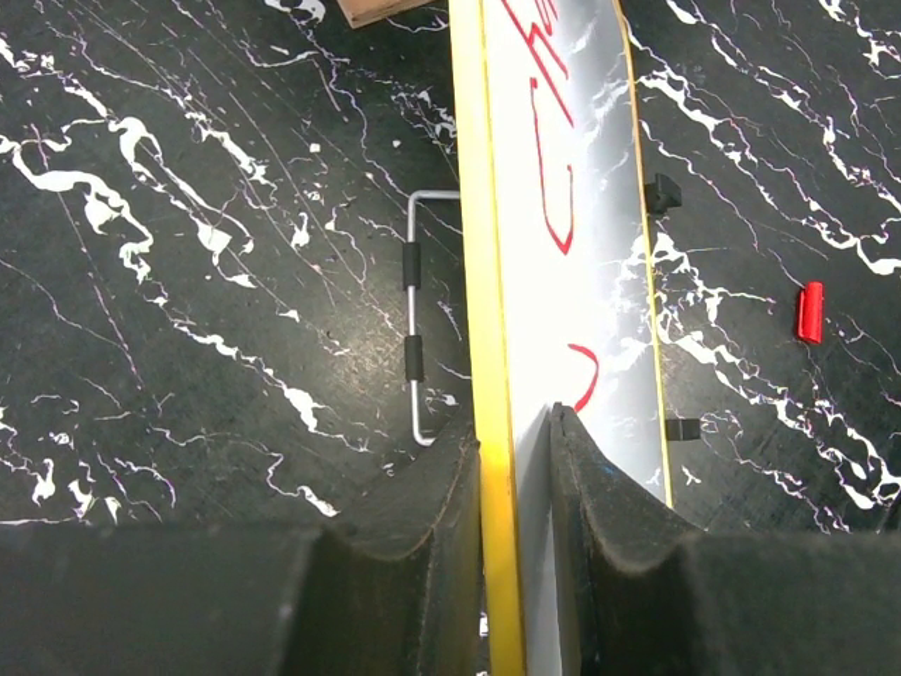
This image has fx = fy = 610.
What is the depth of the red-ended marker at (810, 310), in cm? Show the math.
Physical span ≈ 4.2 cm
Edge pixels: (808, 342), (812, 282)
Apparent span = sqrt((812 - 808)^2 + (342 - 282)^2) = 60 px
Depth = focal length * physical span / apparent span = 610 * 4.2 / 60 = 42.7 cm
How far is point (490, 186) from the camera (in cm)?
12.1
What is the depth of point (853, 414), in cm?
42.5
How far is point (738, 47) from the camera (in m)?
0.436
